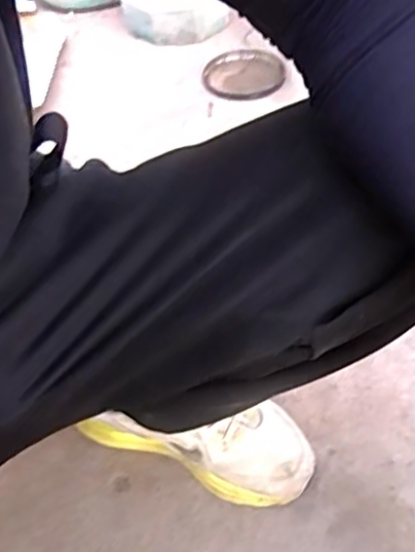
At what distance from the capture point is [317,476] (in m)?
0.614

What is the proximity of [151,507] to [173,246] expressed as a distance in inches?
12.86

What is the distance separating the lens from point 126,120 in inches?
50.82

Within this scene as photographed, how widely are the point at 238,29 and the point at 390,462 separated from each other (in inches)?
35.58

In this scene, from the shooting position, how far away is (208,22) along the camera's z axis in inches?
48.08

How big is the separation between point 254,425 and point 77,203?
275 mm

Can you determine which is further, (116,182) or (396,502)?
(396,502)

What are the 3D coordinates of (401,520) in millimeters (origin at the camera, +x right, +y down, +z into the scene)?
(192, 241, 574)

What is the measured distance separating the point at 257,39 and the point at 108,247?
86.5 cm

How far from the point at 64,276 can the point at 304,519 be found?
13.42 inches

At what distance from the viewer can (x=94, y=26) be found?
1.322 metres

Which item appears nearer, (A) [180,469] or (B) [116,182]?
(B) [116,182]

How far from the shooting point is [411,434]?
0.635 meters

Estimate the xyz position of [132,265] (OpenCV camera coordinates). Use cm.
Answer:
(-5.0, -0.6, 43.1)

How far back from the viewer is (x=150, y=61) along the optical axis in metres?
1.271

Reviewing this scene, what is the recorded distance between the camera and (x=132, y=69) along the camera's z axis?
129.3cm

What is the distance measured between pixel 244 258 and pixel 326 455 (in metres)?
0.341

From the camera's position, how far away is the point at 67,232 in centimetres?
46.2

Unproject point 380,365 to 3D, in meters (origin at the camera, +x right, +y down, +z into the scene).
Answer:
(0.204, 0.106, 0.703)

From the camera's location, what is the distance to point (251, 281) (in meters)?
0.366
